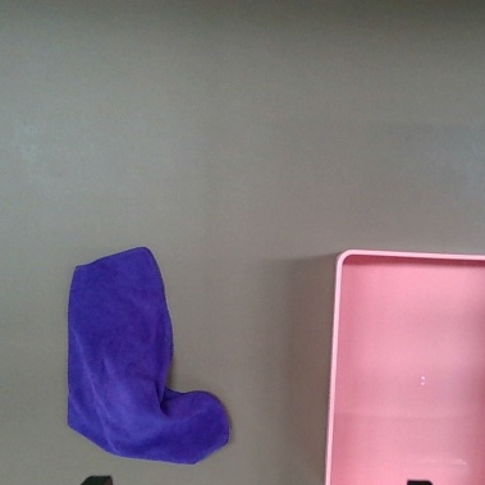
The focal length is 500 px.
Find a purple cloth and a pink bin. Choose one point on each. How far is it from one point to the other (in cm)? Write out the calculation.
Purple cloth: at (122, 406), depth ~ 56.3 cm
Pink bin: at (452, 357), depth ~ 59.0 cm
Difference in the image plane ~ 38.8 cm
Depth difference = 59.0 - 56.3 = 2.7 cm
Distance = sqrt(difference in the image plane**2 + depth difference**2) = sqrt(38.8**2 + 2.7**2) = 38.9 cm
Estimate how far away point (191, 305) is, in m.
0.57
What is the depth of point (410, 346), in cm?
58.6
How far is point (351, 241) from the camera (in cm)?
56.4
